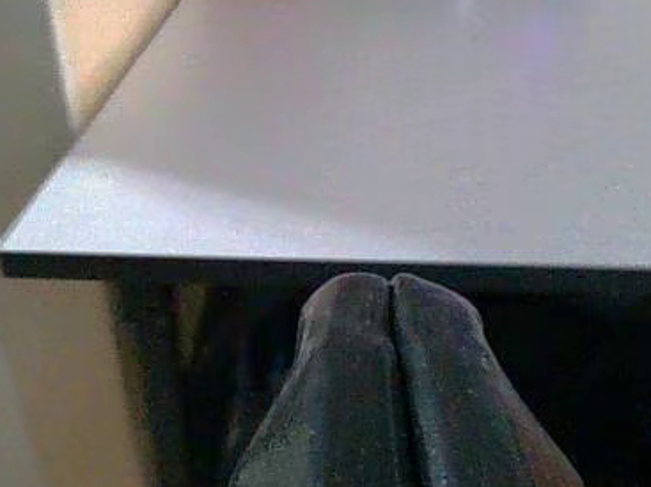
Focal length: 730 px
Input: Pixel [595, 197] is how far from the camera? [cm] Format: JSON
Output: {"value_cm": 39.9}
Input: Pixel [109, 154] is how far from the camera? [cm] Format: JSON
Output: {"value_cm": 41.6}
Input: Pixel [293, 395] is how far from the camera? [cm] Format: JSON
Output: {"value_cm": 7.1}
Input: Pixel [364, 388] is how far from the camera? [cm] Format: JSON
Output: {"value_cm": 6.9}
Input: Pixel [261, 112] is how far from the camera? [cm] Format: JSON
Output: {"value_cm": 48.2}
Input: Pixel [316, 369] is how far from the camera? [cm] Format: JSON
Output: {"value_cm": 7.3}
